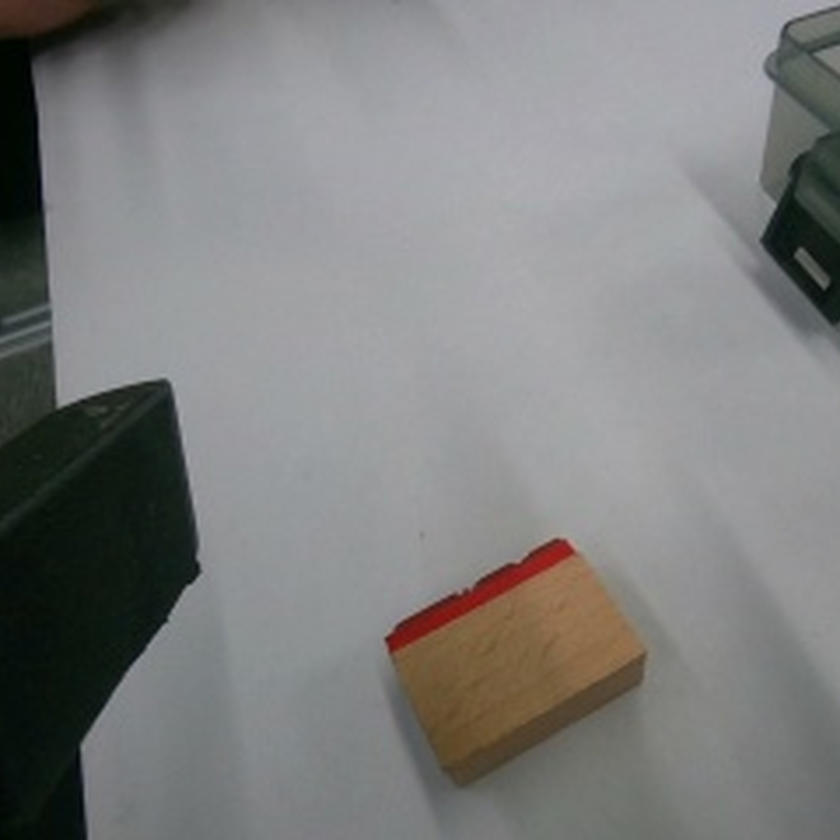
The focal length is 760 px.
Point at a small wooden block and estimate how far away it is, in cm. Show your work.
Location: (519, 656)
Edges: (416, 712), (613, 605)
Size in the image = sqrt((613 - 416)**2 + (712 - 605)**2) = 224 px
True size ~ 3.4 cm
Depth = focal length * true size / size in the image = 760 * 3.4 / 224 = 11.5 cm
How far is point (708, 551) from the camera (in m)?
0.139
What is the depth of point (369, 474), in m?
0.157
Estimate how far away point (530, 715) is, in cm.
11.1
